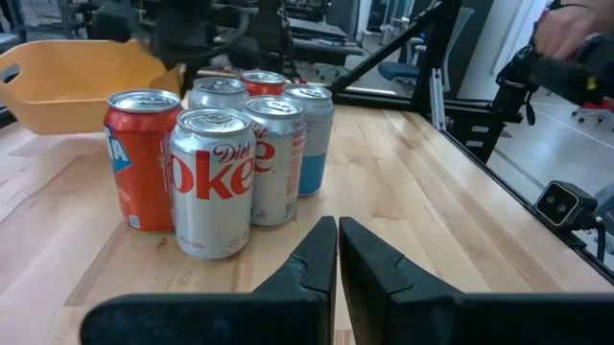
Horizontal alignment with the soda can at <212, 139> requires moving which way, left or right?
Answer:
left
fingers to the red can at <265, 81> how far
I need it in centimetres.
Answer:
27.4
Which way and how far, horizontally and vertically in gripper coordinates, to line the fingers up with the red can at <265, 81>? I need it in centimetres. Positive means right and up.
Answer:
-6.1, 3.6
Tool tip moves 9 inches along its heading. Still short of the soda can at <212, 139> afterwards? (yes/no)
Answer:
no
